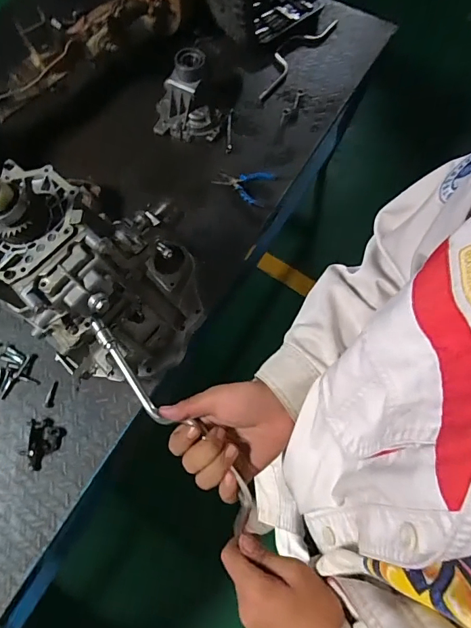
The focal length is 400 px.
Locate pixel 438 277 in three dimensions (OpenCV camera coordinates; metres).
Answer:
(0.130, -0.027, 0.277)

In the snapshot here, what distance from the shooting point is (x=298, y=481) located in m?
0.450

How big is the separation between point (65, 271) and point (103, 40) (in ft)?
2.316

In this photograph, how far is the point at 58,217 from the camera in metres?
0.505

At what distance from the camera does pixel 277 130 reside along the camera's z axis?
3.475 feet

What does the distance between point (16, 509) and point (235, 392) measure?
59.1 centimetres

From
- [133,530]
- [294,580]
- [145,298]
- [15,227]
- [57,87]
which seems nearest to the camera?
[294,580]

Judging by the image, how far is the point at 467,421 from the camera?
24.4cm

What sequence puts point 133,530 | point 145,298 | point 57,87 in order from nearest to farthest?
point 145,298 < point 57,87 < point 133,530

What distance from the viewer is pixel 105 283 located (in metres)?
0.518

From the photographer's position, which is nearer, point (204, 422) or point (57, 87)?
point (204, 422)

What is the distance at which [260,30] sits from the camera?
1.092 m

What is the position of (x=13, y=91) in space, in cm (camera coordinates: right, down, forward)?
(-51.2, -51.6, 81.4)

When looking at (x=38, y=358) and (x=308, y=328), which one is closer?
(x=308, y=328)

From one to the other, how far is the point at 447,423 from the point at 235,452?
0.216 metres

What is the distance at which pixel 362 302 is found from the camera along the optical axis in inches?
17.55

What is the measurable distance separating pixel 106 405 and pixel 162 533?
0.714 m

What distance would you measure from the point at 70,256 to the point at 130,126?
33.16 inches

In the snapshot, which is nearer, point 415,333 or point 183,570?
point 415,333

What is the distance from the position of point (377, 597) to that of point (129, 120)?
121.3cm

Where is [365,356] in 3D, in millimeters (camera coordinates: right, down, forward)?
(95, 29, 320)

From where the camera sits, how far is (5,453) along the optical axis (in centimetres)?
77.1

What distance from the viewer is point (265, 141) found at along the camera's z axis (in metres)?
1.048
